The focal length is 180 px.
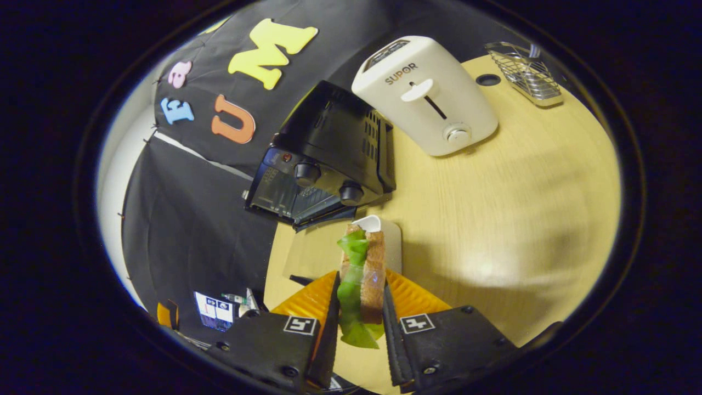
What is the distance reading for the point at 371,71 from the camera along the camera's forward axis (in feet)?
0.409

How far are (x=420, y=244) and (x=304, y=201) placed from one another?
1.042ft

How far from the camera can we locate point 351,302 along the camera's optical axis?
0.096 metres

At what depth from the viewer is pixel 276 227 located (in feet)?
2.949

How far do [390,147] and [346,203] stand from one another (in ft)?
0.530

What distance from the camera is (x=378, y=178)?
235mm

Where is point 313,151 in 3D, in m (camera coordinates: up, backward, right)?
(0.063, -0.182, -0.042)

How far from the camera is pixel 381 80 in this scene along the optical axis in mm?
120

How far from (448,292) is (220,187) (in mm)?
1055

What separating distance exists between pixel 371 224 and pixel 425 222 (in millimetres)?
68

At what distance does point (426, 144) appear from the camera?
190 millimetres

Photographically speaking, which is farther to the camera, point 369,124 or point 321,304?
point 369,124

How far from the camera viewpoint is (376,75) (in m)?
0.119

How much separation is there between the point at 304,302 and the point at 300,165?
0.151 m

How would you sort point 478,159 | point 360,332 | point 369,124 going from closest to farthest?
1. point 360,332
2. point 478,159
3. point 369,124

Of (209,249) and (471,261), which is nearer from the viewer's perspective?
(471,261)

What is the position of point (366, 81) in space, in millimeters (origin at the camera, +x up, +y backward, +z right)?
(131, -130, 14)

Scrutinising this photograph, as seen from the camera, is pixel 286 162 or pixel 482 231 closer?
pixel 482 231

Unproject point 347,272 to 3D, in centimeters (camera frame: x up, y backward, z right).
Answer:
(-5.5, -11.1, -0.3)

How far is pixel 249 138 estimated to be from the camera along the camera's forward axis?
0.756 meters

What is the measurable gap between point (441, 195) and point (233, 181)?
116.5 centimetres

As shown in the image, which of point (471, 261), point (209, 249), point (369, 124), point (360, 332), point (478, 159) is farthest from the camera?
point (209, 249)

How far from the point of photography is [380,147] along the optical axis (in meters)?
0.264
